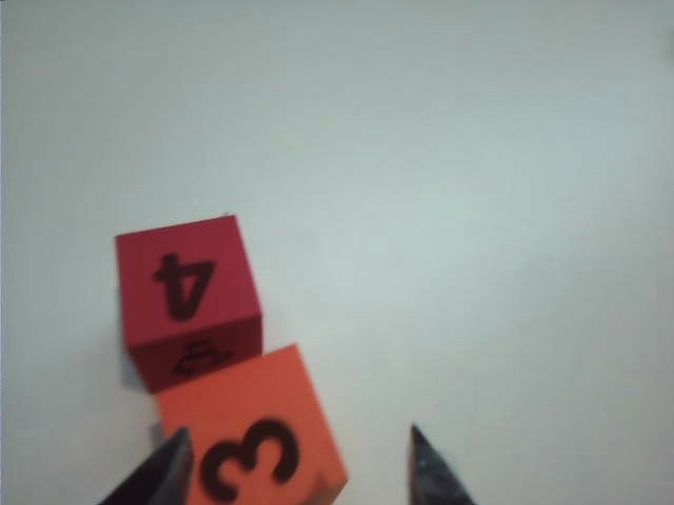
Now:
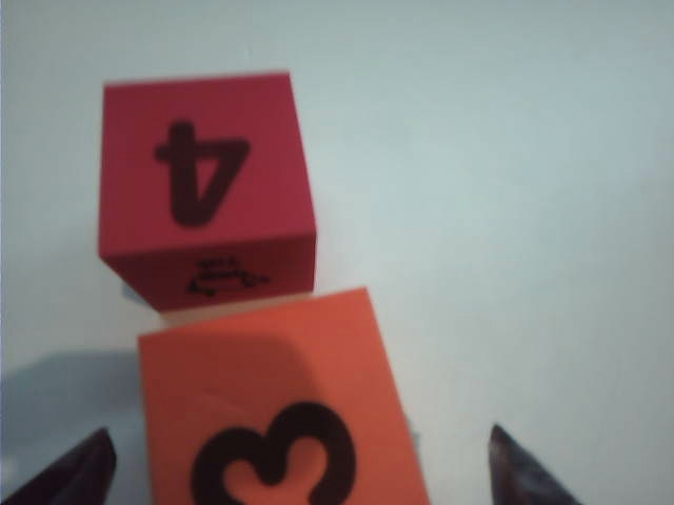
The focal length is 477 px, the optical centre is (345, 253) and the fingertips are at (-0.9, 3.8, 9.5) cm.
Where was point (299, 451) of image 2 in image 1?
[263, 449]
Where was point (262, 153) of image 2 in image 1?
[223, 268]
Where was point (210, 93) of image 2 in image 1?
[185, 234]
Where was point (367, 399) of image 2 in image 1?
[301, 411]
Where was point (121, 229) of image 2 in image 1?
[138, 328]
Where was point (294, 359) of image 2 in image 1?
[255, 392]
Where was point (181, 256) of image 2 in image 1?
[176, 341]
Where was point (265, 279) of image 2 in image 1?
[229, 353]
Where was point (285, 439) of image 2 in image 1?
[254, 443]
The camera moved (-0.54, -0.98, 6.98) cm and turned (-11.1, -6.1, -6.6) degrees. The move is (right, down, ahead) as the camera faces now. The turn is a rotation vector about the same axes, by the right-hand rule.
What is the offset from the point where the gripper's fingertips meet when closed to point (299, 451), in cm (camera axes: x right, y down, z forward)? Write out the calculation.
Match in image 1: (263, 449)
Lens distortion: small
Corrected for the turn = (263, 449) rotated by (11.1, 6.1, 6.6) degrees = (302, 339)
Shift in y = 339 - 451 = -112 px
Pixels from centre = 339 - 253 = 86 px
Depth = (focal length × move down - pixels from centre × move ahead) / shift = (477 × (-0.98) - 86 × 6.98) / (-112) = (-467.46 - 600.28) / (-112) = -1067.74 / (-112) = 9.5 cm
Right of the camera = (x - centre x) × depth / focal length = (299 - 345) × 9.5 / 477 = -0.9 cm
Down from the camera = (y - centre y) × depth / focal length = (451 - 253) × 9.5 / 477 = 3.9 cm
Offset = (right, down, depth) - fingertips = (-0.9, 3.9, 9.5) - (-0.9, 3.8, 9.5) = (0.0, 0.1, 0.0) cm
Between the fingers? yes
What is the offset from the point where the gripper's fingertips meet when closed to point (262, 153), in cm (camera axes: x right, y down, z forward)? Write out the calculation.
Match in image 1: (223, 268)
Lens distortion: small
Corrected for the turn = (223, 268) rotated by (11.1, 6.1, 6.6) degrees = (279, 164)
Shift in x = 279 - 262 = 17 px
Pixels from centre = 279 - 345 = -66 px
Depth = (focal length × move right - pixels from centre × move ahead) / shift = (477 × (-0.54) - (-66) × 6.98) / 17 = (-257.58 - (-460.68)) / 17 = 203.1 / 17 = 11.9 cm
Right of the camera = (x - centre x) × depth / focal length = (262 - 345) × 11.9 / 477 = -2.1 cm
Down from the camera = (y - centre y) × depth / focal length = (153 - 253) × 11.9 / 477 = -2.5 cm
Offset = (right, down, depth) - fingertips = (-2.1, -2.5, 11.9) - (-0.9, 3.8, 9.5) = (-1.2, -6.3, 2.4) cm
Between the fingers? no
